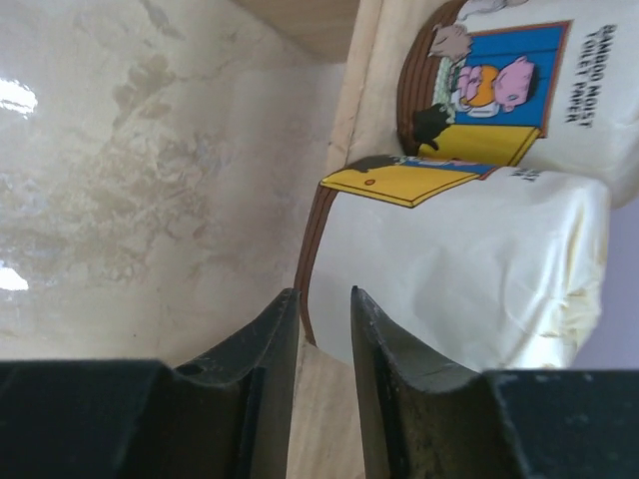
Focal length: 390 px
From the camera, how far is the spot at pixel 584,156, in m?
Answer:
approximately 0.176 m
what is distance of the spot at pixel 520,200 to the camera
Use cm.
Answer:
approximately 14.1 cm
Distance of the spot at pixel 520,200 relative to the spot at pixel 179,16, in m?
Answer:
approximately 0.326 m
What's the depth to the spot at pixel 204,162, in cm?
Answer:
approximately 38.0 cm
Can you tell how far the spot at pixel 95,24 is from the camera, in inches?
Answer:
approximately 11.3 in
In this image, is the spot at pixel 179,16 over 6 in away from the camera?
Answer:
yes
